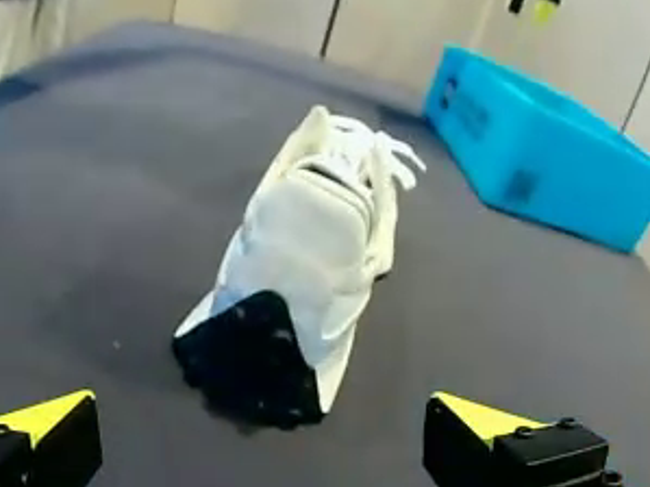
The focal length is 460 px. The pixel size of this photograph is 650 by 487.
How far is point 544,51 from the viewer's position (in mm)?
1729

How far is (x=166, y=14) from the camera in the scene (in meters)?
1.817

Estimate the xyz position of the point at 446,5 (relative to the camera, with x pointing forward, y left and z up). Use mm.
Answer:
(1654, -525, 963)

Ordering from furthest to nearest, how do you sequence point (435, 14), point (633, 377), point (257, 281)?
point (435, 14) > point (633, 377) > point (257, 281)

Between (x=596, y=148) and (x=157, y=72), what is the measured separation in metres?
0.615

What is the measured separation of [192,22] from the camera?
1.807 meters

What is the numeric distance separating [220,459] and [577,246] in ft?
1.746

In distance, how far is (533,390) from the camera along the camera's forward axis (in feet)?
0.982

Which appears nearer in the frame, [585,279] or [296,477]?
[296,477]

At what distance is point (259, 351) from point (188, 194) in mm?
214

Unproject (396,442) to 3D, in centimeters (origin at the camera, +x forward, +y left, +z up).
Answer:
(23.3, -4.2, -10.8)

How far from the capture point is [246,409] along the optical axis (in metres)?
0.222

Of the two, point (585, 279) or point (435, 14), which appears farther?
point (435, 14)

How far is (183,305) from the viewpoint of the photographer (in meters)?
0.268

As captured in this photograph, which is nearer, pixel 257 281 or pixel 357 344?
pixel 257 281

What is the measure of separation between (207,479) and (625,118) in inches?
88.97

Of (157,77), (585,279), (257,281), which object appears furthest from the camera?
(157,77)

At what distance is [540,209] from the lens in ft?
1.816

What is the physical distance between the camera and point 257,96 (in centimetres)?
62.8

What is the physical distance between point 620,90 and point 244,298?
86.12 inches

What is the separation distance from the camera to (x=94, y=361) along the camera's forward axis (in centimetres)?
21.1

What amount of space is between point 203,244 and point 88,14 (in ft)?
6.585

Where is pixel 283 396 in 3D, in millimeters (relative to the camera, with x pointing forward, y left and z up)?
(210, 19, -73)
